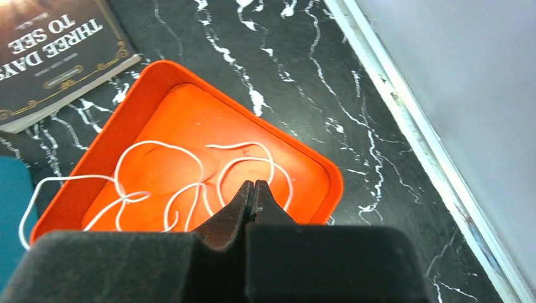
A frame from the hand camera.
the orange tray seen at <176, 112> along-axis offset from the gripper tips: 5in.
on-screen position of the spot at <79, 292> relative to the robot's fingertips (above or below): Below.
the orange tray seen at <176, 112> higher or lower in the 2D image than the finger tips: Higher.
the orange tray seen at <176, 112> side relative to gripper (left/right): Left.
